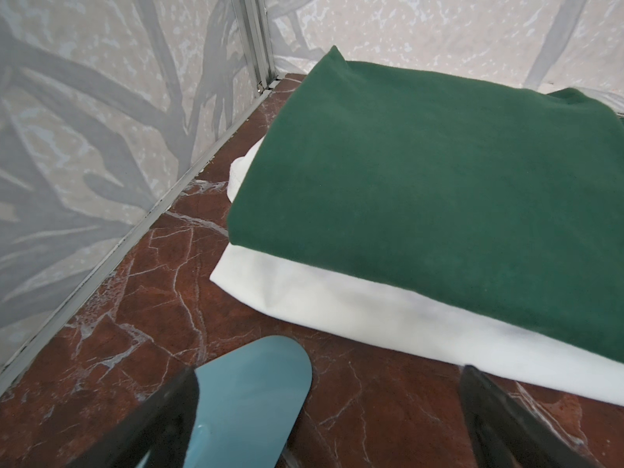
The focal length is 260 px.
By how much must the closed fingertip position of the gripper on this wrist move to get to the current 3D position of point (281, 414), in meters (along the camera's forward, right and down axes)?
(0.044, -0.021, 0.037)

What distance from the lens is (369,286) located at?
0.157 meters

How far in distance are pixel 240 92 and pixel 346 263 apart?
0.389 m

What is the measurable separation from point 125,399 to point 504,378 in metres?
0.218

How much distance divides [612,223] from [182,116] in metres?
0.403

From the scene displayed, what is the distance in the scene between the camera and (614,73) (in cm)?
29.2

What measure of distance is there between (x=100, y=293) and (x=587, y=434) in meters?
0.314

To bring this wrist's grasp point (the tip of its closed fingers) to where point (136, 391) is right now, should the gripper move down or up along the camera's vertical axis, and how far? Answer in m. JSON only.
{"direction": "down", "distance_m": 0.037}

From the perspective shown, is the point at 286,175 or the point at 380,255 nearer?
the point at 380,255

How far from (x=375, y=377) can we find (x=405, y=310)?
0.041m

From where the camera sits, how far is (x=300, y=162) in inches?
6.33

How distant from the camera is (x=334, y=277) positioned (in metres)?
0.161

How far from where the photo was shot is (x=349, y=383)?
0.501 ft

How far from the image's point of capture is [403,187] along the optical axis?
0.475 ft

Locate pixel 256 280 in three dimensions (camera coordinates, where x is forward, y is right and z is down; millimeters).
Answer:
(168, -34, 27)

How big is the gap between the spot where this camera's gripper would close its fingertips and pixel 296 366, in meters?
0.068

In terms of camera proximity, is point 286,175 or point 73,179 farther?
point 73,179

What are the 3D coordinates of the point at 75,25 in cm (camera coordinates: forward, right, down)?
(22.5, -19.2, -15.8)

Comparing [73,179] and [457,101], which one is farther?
[73,179]

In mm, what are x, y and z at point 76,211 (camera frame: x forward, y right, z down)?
(254, -215, -19)

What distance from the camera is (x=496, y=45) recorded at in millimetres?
317

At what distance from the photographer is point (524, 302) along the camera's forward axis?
0.113 metres

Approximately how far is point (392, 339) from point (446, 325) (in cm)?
3.1

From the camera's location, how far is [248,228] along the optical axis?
0.155 m

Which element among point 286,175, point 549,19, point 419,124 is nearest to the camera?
point 286,175

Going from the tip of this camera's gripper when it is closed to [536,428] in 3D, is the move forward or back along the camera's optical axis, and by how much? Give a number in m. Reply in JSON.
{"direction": "back", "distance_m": 0.032}

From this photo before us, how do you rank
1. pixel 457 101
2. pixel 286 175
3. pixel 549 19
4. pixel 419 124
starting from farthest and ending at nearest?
pixel 549 19 → pixel 457 101 → pixel 419 124 → pixel 286 175
